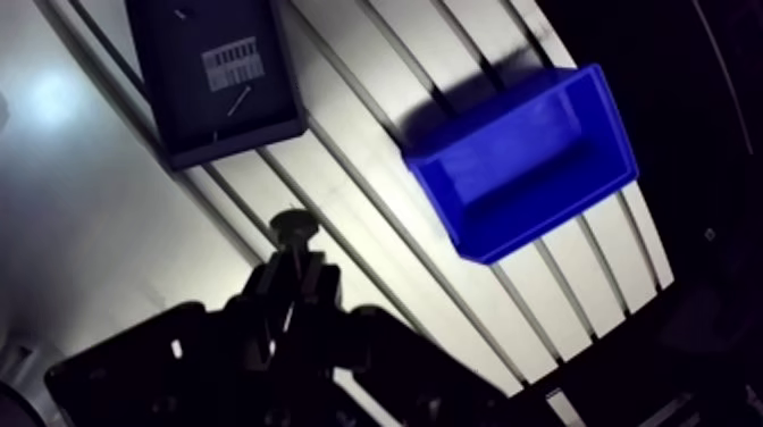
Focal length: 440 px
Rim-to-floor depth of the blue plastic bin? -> 0.070 m
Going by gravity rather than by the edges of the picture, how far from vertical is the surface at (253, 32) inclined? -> 89 deg
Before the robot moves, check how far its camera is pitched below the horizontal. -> 71 deg
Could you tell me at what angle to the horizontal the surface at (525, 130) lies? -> 1 deg
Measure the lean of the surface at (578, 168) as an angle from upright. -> 8 deg
